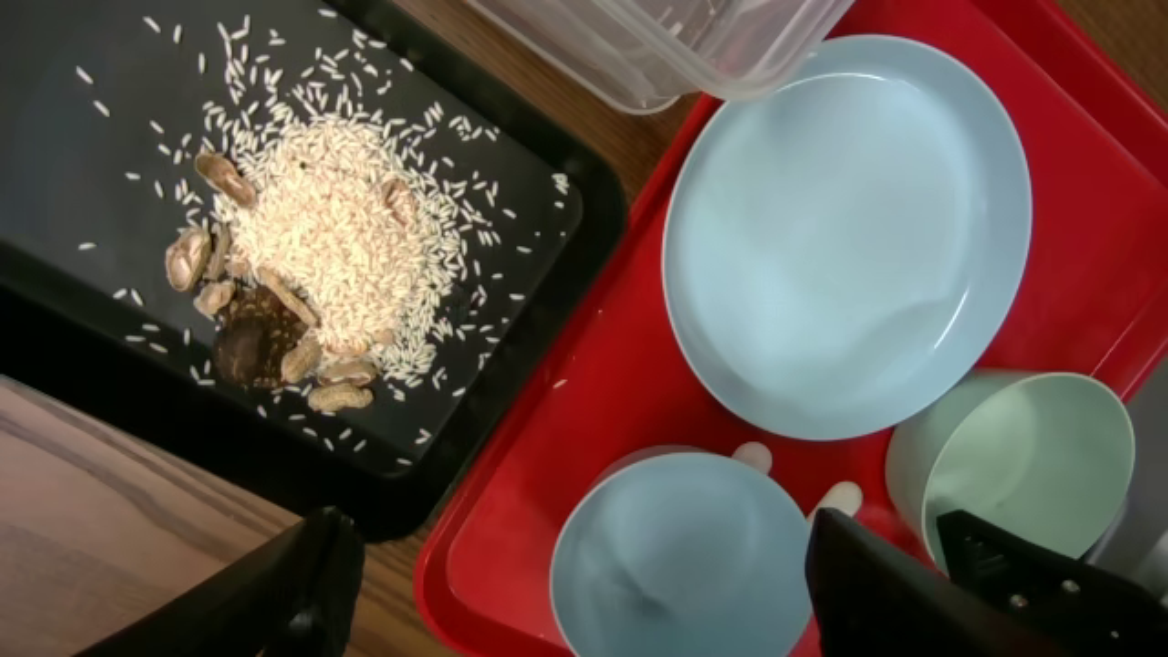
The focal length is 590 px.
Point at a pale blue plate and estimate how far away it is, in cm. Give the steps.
Position in the image: (849, 227)
Opposite edges: (680, 344), (1018, 137)
Size in pixels = √((1018 − 680)² + (344 − 137)²) = 396 px
True size ≈ 18.1 cm
Distance = focal length × true size / size in pixels = 590 × 18.1 / 396 = 27.0 cm
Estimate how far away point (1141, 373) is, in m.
0.33
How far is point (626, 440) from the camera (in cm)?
29.8
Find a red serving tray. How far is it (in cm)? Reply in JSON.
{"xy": [550, 458], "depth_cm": 29.4}
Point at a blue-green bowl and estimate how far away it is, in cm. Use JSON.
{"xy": [685, 555], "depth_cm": 31.2}
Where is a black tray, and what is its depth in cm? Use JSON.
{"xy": [110, 294], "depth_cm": 24.2}
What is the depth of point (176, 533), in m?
0.28
